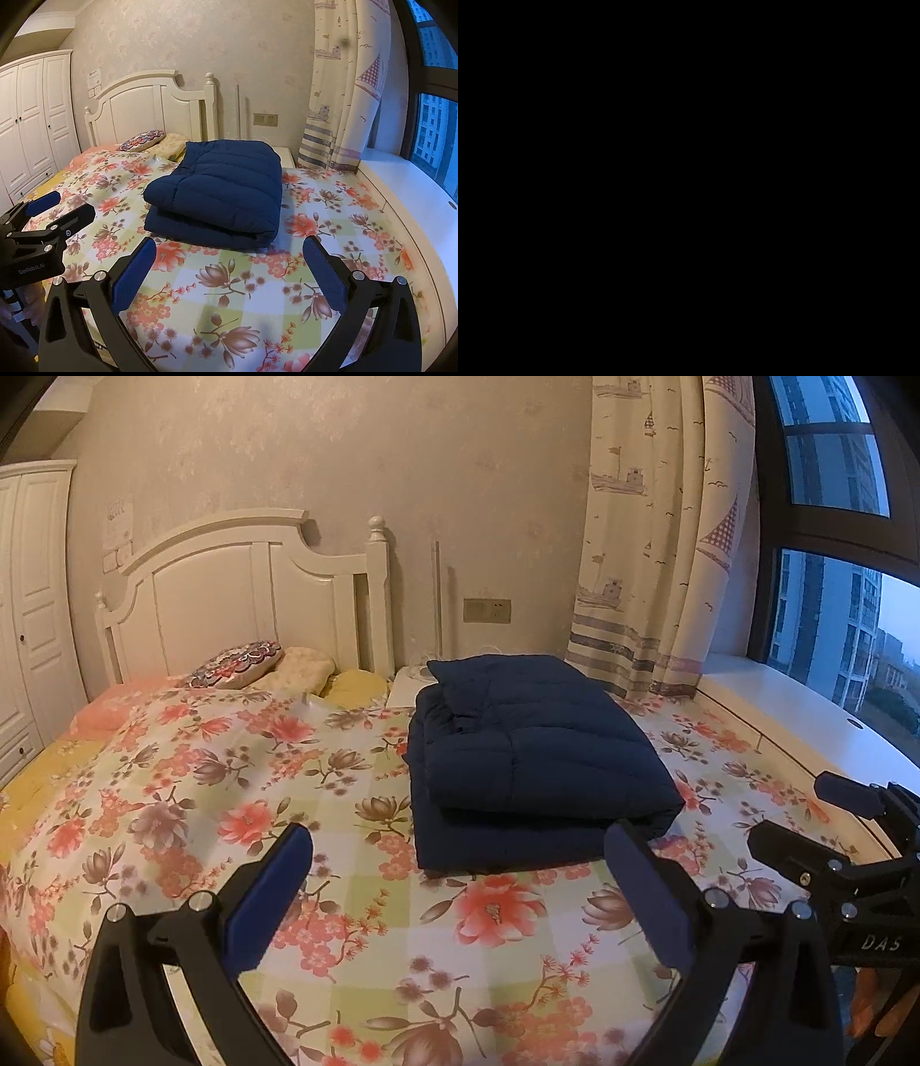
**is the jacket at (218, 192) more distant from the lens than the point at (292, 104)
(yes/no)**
No

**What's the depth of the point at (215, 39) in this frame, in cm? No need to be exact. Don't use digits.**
Ninety centimetres

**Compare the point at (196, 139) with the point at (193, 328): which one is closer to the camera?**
The point at (193, 328)

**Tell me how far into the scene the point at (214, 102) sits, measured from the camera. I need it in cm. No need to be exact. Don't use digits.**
One hundred ten centimetres

